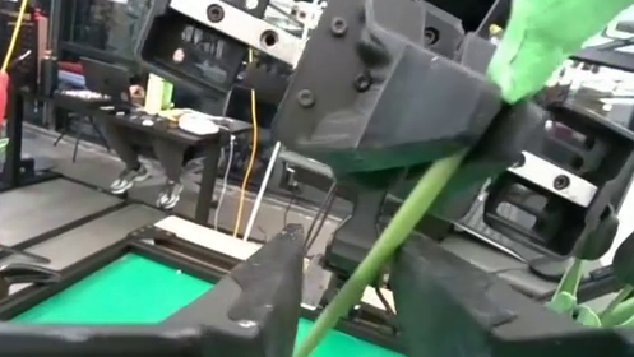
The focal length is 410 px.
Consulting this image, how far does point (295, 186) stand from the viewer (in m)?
1.179

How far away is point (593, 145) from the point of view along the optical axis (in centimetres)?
15.6

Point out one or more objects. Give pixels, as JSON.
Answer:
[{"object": "stem", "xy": [348, 295]}]

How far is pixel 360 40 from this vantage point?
4.77 inches

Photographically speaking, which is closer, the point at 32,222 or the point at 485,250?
the point at 485,250

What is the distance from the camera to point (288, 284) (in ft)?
0.250

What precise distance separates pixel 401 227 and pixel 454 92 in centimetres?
3.4

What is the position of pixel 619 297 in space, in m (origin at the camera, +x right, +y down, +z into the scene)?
(0.232, 0.091, 0.319)

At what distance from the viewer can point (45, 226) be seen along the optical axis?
8.717 ft

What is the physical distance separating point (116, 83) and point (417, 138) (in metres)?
2.854

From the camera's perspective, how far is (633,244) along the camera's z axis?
0.287m

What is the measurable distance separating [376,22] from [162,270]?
2.162ft

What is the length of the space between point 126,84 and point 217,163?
749 mm

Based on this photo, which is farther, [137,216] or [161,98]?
[137,216]

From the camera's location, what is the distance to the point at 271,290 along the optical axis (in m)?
0.069

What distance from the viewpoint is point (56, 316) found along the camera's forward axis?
523 millimetres

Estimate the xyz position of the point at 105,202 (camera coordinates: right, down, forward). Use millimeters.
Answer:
(-1679, 186, 3247)

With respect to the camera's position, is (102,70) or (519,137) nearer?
(519,137)
